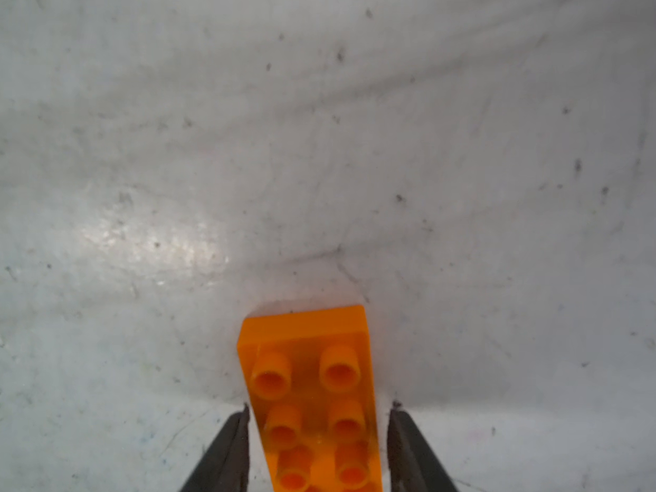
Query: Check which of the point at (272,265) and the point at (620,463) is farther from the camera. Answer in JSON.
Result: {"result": "point at (620,463)"}
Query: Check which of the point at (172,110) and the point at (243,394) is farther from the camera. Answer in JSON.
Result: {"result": "point at (243,394)"}
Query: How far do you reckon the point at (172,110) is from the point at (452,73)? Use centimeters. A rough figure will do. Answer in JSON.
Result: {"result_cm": 6}
